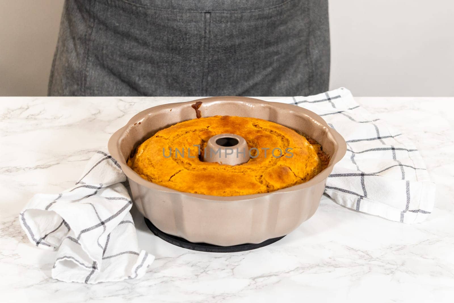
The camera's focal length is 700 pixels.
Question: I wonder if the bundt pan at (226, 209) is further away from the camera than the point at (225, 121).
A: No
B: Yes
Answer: A

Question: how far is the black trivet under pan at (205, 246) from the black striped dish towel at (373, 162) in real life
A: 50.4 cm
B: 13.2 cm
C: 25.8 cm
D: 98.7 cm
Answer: C

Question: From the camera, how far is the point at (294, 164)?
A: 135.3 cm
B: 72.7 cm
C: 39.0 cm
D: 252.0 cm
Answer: B

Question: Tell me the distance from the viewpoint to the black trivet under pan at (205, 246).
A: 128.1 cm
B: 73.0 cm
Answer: B

